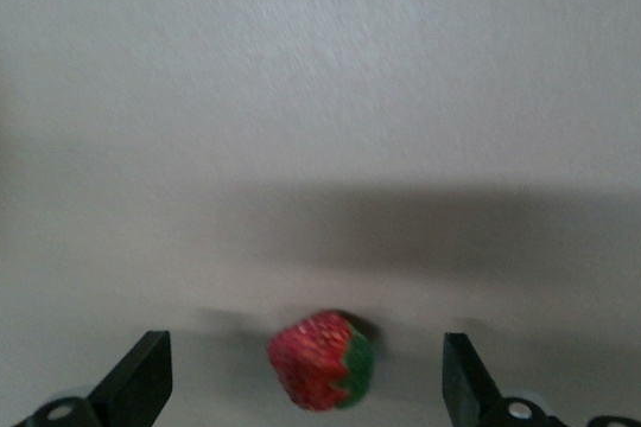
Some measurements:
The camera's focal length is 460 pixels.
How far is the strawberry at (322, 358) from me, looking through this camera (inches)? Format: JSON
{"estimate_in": 6.2}

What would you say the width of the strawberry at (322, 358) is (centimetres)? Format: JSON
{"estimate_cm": 3.4}

